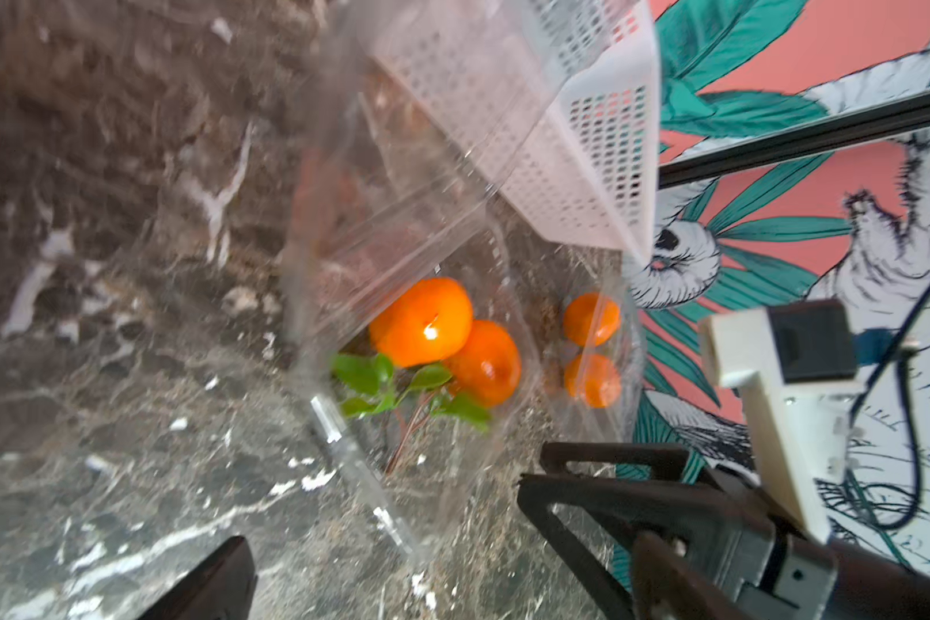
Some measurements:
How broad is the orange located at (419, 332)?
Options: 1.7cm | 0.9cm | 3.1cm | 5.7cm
5.7cm
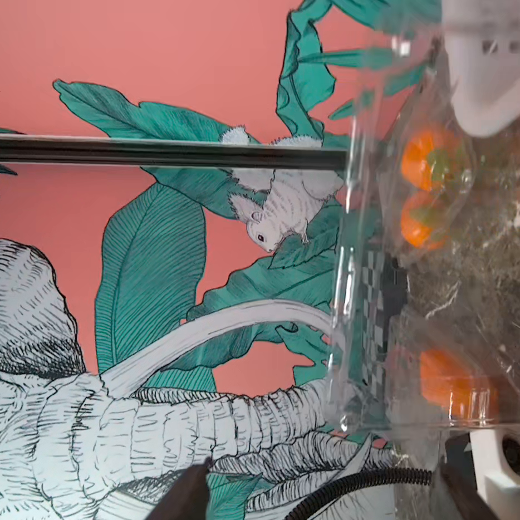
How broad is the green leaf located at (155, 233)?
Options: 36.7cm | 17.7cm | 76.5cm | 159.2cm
17.7cm
